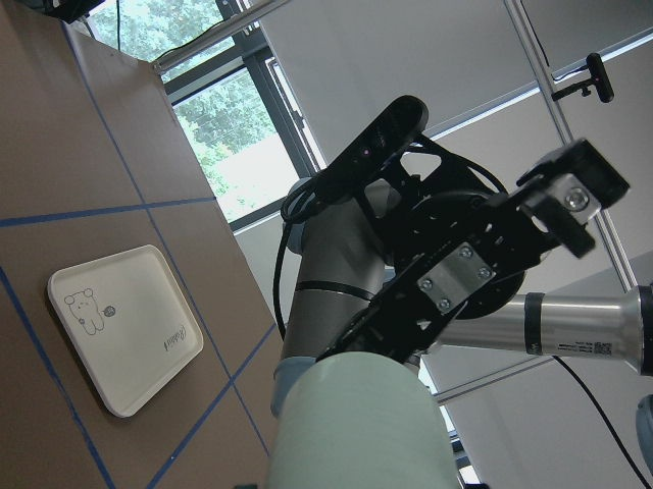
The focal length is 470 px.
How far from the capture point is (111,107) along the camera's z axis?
995 millimetres

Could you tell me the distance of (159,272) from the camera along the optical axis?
896 mm

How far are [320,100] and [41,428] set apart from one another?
2.184m

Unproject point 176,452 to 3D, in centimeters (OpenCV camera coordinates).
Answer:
(-23.1, 31.8, 72.7)

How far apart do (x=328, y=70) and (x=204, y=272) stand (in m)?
1.681

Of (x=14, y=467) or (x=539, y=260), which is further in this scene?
(x=14, y=467)

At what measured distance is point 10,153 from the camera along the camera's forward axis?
2.166 ft

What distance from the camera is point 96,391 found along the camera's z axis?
62.7 centimetres

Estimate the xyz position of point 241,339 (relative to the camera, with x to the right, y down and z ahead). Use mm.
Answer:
(-201, 221, 1120)

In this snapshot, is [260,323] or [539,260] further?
[260,323]

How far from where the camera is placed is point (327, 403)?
0.162 meters

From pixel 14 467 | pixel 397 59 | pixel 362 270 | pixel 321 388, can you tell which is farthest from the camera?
pixel 397 59

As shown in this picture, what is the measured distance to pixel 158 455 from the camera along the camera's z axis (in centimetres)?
68.9

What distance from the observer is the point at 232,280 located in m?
1.212

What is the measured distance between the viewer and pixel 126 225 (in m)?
0.859

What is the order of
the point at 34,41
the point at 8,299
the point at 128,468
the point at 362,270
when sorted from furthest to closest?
1. the point at 34,41
2. the point at 128,468
3. the point at 8,299
4. the point at 362,270

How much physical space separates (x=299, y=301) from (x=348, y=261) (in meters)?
0.051

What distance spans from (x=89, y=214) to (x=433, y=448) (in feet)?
2.490

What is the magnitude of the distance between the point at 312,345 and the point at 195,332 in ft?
2.057

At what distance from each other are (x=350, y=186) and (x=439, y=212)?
0.062 m

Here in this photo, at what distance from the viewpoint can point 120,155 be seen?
94.9 cm

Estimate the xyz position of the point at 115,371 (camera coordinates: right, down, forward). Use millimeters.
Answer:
(-300, 178, 674)

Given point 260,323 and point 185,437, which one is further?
point 260,323
